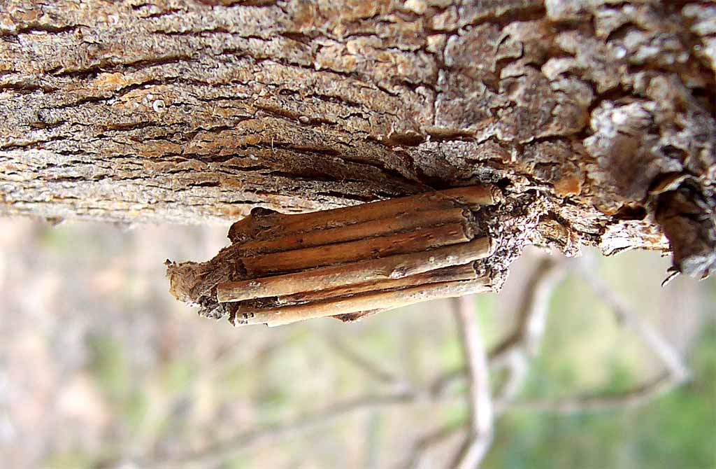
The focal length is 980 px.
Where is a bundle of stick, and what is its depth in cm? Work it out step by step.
Pixel: (346, 260)
Opposite edges: (171, 289), (486, 237)
Size in pixels = √((486 - 171)² + (289 - 237)²) = 319 px
True size ≈ 3.0 cm
Depth = focal length · true size / size in pixels = 980 · 3.0 / 319 = 9.2 cm
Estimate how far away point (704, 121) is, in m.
0.080
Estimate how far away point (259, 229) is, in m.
0.097
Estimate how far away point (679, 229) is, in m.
0.083
